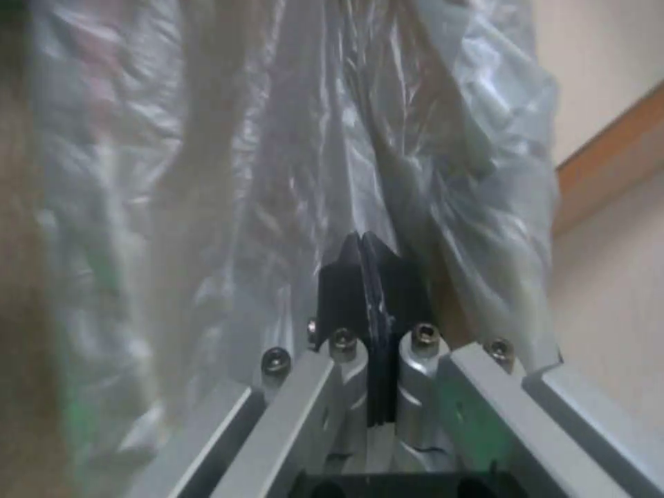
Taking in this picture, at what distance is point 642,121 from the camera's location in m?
0.207

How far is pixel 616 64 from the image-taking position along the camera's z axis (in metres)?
0.211

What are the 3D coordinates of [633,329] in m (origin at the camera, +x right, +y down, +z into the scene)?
(0.454, 0.090, 0.493)

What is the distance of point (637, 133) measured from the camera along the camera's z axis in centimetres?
21.0

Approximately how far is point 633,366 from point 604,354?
37 millimetres

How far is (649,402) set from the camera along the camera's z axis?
49.0 cm

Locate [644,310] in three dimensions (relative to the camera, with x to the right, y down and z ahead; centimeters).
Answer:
(45.7, 6.6, 47.7)

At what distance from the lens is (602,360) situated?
21.07 inches

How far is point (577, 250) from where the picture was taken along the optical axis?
1.773 ft

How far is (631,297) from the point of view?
489 millimetres

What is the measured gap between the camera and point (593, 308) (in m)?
0.535

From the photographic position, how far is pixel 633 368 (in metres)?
0.500

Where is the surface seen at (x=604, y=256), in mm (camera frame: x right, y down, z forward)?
(424, 9, 510)
